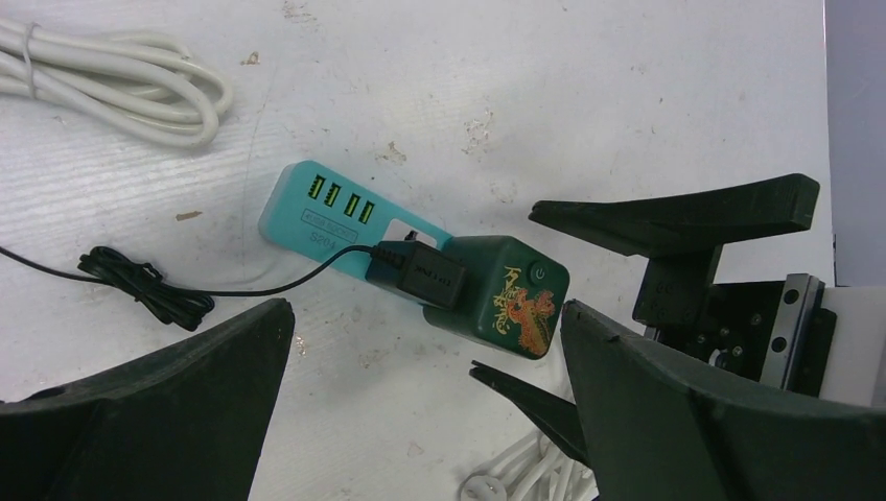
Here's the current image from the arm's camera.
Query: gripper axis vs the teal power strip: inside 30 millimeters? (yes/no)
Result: no
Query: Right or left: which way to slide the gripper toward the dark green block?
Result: right
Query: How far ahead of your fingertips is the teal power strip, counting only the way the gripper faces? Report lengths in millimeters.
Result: approx. 91 millimeters
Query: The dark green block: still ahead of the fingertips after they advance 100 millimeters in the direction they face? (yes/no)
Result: no
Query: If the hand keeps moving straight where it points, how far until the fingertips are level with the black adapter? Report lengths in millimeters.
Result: approx. 52 millimeters
